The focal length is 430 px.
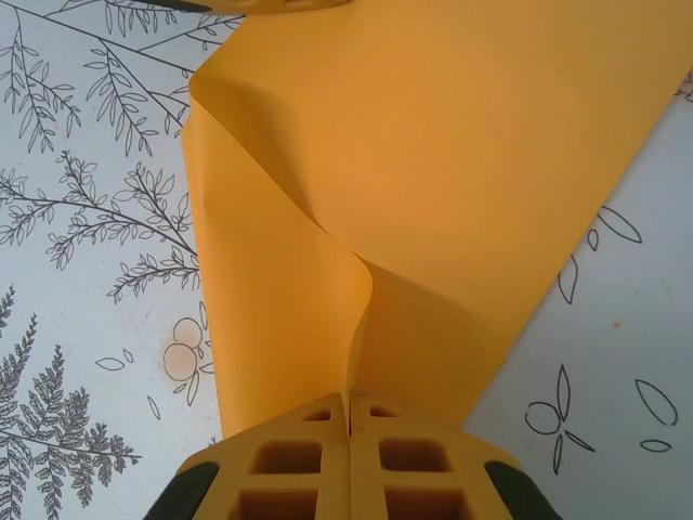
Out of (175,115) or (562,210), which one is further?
(175,115)

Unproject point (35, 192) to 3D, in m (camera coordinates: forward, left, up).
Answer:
(0.129, 0.095, 0.020)

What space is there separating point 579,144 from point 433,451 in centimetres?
6.8

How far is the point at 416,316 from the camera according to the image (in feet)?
0.31

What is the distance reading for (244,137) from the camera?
0.357 feet

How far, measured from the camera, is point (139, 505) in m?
0.11

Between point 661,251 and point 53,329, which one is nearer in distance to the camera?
point 661,251

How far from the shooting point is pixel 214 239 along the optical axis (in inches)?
4.20

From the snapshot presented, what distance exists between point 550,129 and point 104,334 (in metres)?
0.12

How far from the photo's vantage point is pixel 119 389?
0.374 ft

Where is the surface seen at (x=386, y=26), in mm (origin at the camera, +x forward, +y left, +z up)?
(101, -9, 56)

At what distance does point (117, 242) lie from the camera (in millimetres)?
119

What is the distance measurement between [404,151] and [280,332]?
0.05m

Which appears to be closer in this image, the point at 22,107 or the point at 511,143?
the point at 511,143

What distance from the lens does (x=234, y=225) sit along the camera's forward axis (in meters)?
0.11

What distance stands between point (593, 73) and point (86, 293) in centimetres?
13.9

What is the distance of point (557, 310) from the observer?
88 mm
